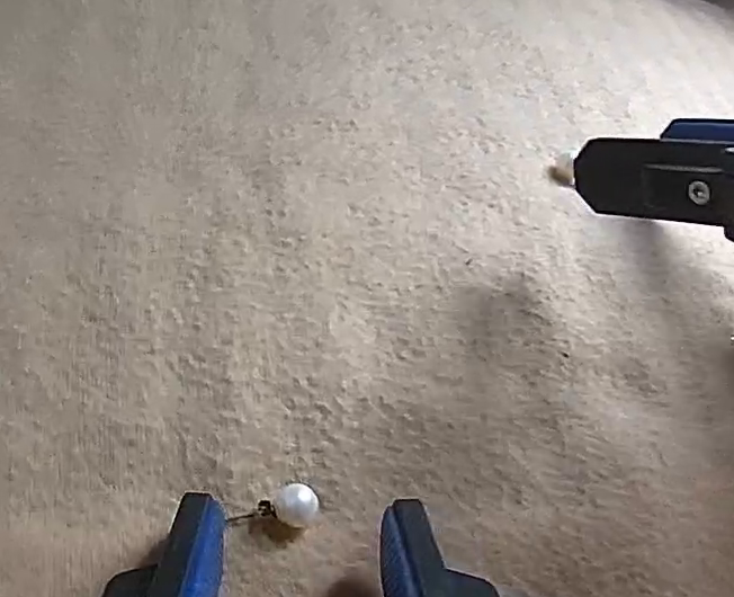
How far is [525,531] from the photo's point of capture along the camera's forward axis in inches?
5.47

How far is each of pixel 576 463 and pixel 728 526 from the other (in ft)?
0.16

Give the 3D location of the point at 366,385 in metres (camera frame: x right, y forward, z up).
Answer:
(0.000, 0.148, -0.019)

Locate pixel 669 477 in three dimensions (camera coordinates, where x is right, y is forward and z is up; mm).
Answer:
(76, 156, -43)

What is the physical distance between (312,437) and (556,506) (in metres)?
0.06

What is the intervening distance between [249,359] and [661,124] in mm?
186

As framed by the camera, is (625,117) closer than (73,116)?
No

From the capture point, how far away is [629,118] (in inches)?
9.32

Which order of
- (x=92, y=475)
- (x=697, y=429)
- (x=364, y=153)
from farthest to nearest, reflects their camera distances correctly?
(x=364, y=153)
(x=697, y=429)
(x=92, y=475)

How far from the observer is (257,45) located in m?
0.20

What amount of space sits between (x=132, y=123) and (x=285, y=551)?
116mm

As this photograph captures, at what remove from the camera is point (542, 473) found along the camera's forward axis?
0.15m

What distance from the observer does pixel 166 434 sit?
0.427 feet

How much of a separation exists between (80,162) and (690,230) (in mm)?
185

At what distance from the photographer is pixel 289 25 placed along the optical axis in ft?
0.70

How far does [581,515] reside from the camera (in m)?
0.14

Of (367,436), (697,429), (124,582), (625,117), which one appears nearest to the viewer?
(124,582)

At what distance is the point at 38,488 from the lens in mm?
116

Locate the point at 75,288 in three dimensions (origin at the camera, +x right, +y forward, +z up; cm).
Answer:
(-6.3, 14.2, 0.3)

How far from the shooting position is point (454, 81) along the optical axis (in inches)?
8.59

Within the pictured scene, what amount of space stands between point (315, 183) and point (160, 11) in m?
0.09

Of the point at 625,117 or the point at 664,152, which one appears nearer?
the point at 664,152

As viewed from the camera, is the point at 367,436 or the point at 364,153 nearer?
the point at 367,436
